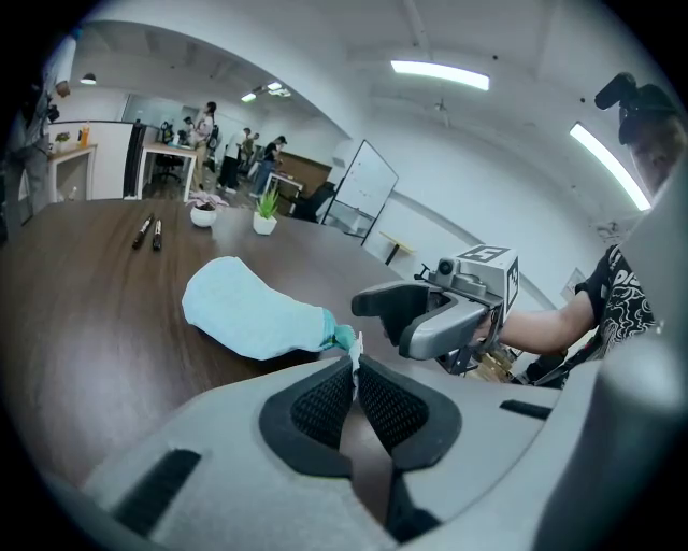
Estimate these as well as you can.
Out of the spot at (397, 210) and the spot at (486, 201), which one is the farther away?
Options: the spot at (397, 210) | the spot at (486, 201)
the spot at (397, 210)
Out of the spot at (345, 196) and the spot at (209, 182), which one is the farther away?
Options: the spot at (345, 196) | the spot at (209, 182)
the spot at (209, 182)
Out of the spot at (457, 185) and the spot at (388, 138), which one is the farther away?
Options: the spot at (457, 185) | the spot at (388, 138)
the spot at (388, 138)
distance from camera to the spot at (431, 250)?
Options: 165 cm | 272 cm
272 cm
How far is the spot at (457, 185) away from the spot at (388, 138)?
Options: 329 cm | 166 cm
166 cm
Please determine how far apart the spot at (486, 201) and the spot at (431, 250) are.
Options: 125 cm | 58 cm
125 cm
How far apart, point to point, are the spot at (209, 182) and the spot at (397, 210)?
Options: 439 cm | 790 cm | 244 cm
439 cm
